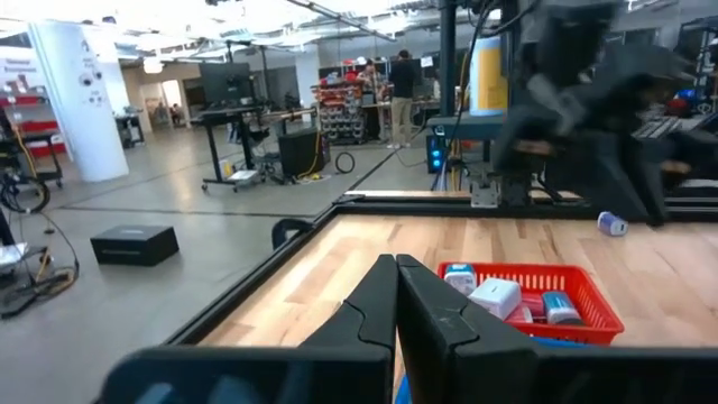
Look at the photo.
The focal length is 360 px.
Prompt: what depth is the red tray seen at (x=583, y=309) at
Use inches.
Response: It's 14.0 inches away.

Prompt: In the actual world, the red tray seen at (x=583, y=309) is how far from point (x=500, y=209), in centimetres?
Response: 35.1 centimetres

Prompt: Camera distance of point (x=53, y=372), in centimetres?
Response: It's roughly 158.7 centimetres from the lens.

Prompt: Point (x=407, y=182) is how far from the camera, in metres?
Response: 3.514 metres.

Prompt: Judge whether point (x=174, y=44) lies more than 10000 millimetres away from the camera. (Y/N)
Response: N

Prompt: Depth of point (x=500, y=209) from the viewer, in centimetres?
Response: Maybe 69.1 centimetres.

